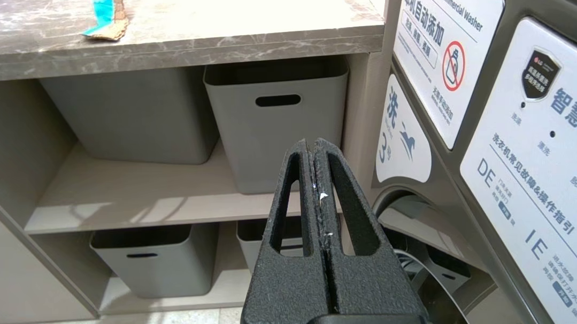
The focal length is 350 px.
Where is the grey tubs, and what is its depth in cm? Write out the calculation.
Pixel: (276, 124)
Edge pixels: (218, 131), (344, 121)
Span in pixels = sqrt((344 - 218)^2 + (131 - 121)^2) = 126 px
Physical span: about 23.5 cm
Distance = focal length * physical span / span in pixels = 350 * 23.5 / 126 = 65.3 cm
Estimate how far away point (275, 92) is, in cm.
58.6
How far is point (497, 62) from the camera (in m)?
0.19
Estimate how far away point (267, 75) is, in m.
0.66
